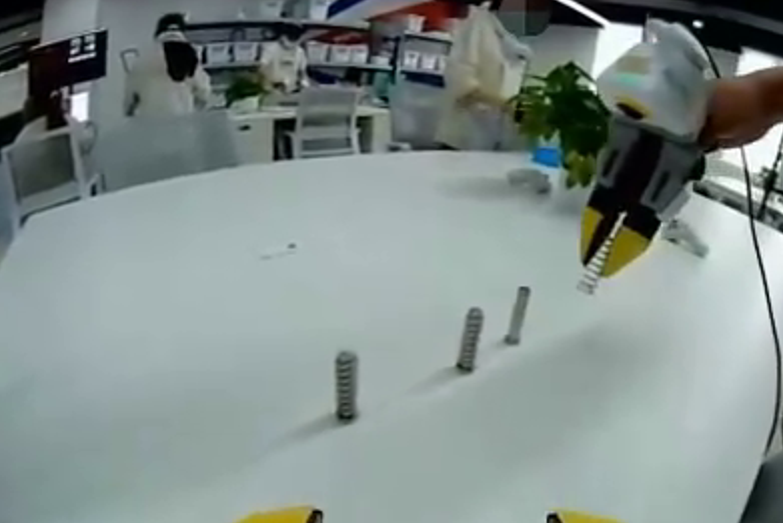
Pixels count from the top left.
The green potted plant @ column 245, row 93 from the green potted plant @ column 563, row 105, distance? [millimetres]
3211
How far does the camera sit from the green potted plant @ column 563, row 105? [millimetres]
773
